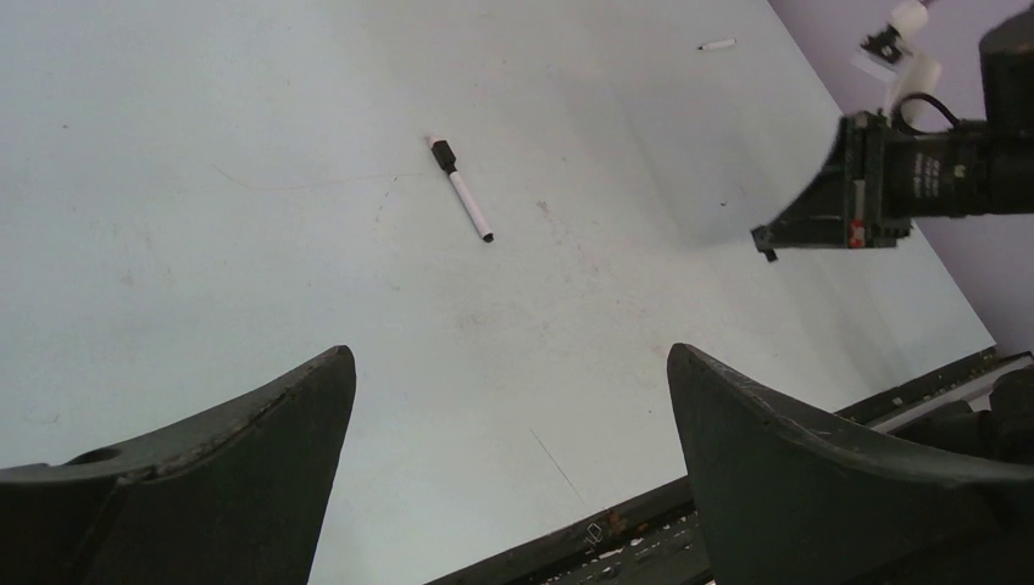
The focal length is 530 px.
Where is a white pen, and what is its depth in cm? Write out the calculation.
Pixel: (439, 146)
Edge pixels: (433, 137), (493, 240)
Span in pixels = √((493 - 433)² + (240 - 137)²) = 119 px
Physical span ≈ 11.0 cm
Depth = focal length · physical span / span in pixels = 530 · 11.0 / 119 = 49.0 cm
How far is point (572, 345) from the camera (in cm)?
44.2
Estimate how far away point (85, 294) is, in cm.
32.5
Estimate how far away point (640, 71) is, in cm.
65.6
